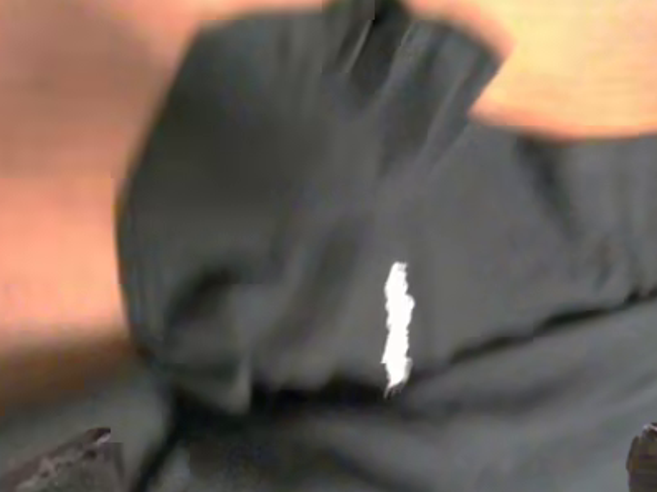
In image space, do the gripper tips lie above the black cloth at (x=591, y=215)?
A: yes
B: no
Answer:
B
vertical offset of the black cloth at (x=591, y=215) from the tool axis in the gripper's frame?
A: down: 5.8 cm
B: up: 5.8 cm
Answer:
A
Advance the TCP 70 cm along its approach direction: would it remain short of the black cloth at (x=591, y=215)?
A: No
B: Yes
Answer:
A
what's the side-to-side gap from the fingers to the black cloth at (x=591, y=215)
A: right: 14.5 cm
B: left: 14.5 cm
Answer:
A
